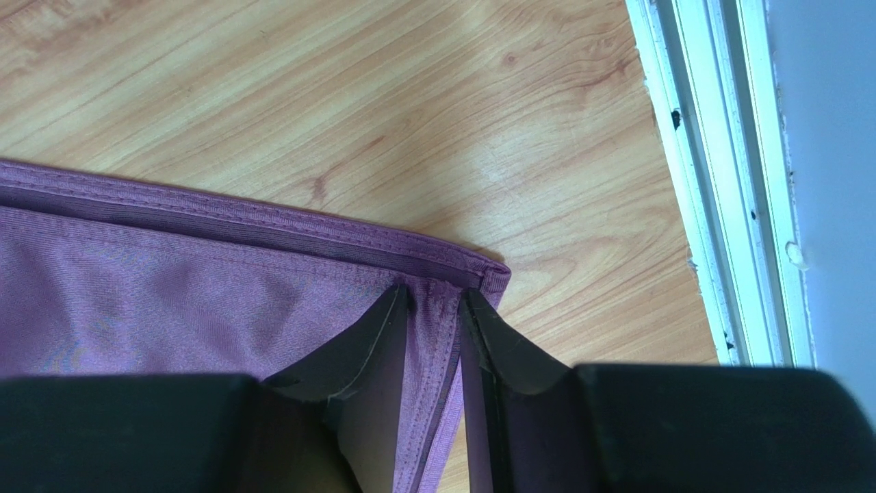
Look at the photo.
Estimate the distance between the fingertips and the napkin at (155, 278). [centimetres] 9.2
